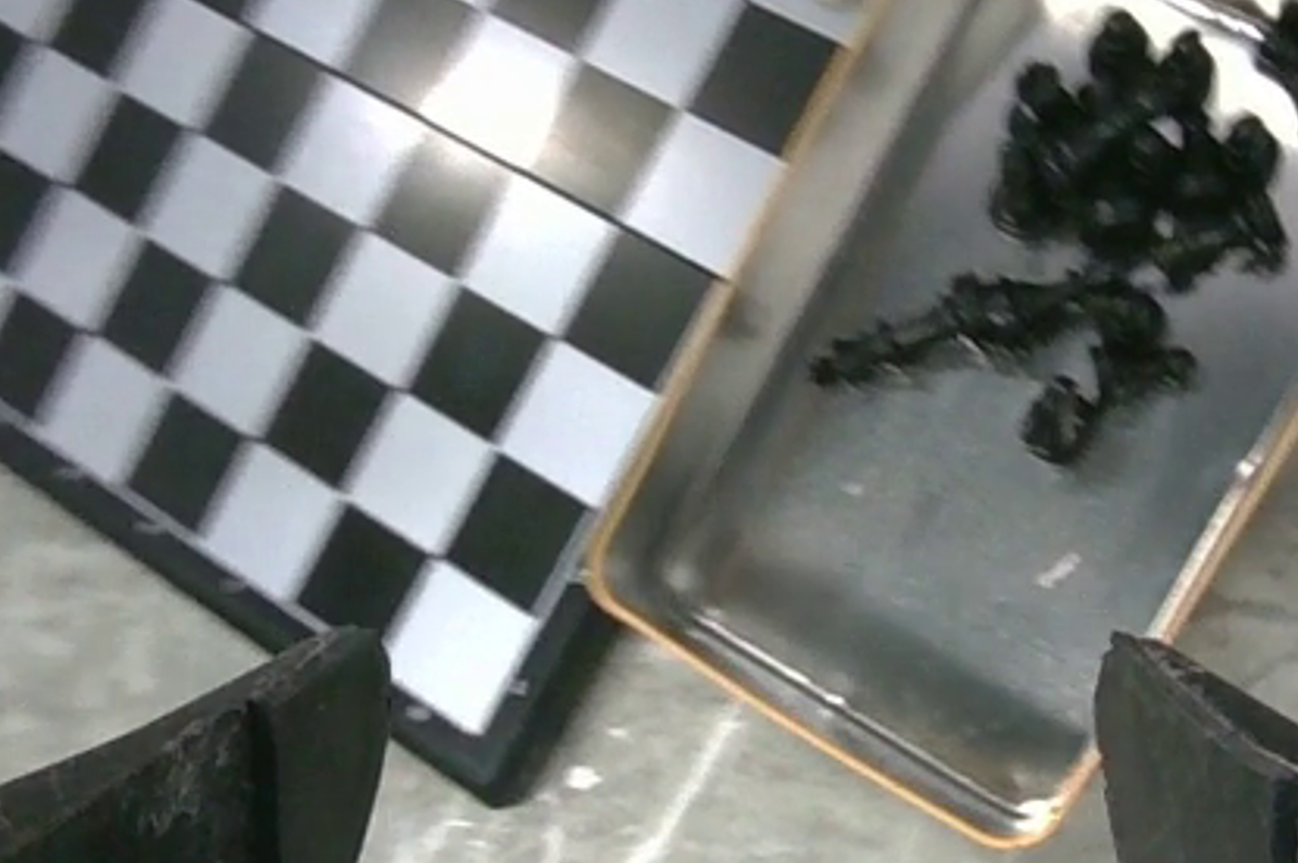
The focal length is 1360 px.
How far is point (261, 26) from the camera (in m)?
0.371
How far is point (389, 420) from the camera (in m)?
0.351
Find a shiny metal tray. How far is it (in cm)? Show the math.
Pixel: (889, 573)
Edge pixels: (785, 176), (1279, 458)
Span in pixels = sqrt((1279 - 785)^2 + (458 - 176)^2) = 569 px
Real span ≈ 12.8 cm
Depth = focal length * real span / span in pixels = 1360 * 12.8 / 569 = 30.6 cm
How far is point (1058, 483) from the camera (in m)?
0.322
